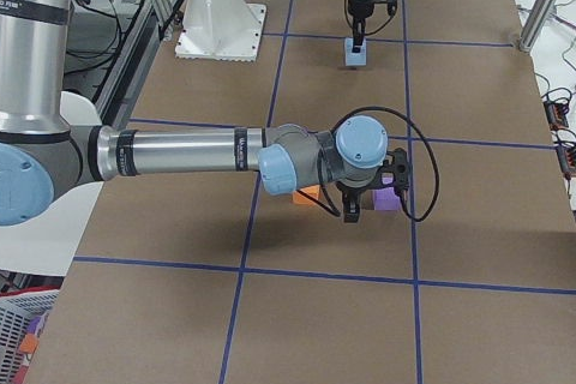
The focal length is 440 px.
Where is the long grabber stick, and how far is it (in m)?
(568, 24), 1.655 m
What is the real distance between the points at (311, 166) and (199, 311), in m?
0.526
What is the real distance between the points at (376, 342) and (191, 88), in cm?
88.1
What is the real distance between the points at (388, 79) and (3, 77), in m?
1.008
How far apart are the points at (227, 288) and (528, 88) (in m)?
1.030
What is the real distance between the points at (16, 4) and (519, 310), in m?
1.050
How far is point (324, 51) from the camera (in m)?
1.437
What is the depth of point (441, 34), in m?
1.489
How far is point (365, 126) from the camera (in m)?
0.645
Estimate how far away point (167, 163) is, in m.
0.740
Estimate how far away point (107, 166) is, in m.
0.721
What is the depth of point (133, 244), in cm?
105.4
